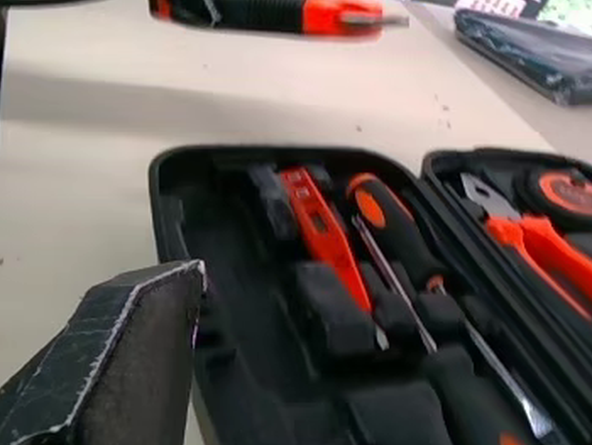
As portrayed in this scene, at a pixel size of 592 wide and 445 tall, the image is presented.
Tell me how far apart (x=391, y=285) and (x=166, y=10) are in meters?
0.173

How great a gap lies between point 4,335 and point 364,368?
0.443 feet

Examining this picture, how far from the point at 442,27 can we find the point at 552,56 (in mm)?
155

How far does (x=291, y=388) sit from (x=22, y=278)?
0.404 ft

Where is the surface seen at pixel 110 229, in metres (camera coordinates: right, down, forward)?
(-0.085, 0.003, 0.321)

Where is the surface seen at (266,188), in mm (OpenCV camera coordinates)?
(-14, -17, 334)

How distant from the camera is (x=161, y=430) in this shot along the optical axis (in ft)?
0.263

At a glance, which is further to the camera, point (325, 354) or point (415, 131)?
point (415, 131)

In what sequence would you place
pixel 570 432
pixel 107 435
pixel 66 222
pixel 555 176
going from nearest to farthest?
pixel 107 435, pixel 570 432, pixel 66 222, pixel 555 176

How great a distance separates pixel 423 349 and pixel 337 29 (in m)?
0.175

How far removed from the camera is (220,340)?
24.5 centimetres

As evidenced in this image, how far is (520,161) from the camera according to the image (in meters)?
0.416

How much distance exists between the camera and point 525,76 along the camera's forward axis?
0.638m

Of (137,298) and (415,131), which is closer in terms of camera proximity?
(137,298)

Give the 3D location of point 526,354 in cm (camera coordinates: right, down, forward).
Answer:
(9.5, 5.4, 26.6)

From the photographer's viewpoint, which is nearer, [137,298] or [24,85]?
[137,298]

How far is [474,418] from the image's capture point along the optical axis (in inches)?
9.12

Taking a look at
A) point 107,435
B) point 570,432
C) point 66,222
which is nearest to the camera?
point 107,435

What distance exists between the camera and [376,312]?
0.275 meters

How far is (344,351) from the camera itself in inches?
10.04

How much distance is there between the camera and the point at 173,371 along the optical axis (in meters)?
0.088

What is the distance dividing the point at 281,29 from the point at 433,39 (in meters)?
0.410

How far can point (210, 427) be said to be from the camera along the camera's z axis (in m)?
0.214
